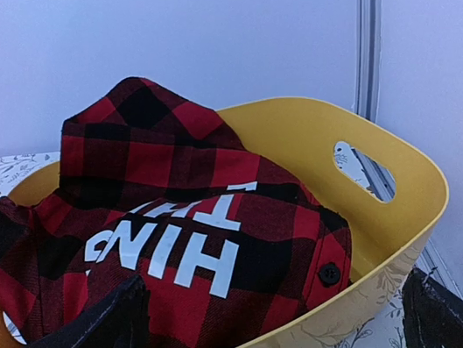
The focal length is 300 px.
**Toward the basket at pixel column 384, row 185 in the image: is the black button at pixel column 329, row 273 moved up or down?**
up

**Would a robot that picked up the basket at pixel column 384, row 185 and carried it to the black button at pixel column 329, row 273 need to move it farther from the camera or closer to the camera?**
closer

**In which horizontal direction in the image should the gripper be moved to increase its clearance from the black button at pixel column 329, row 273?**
left

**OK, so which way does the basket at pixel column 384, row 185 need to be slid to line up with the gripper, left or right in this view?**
left

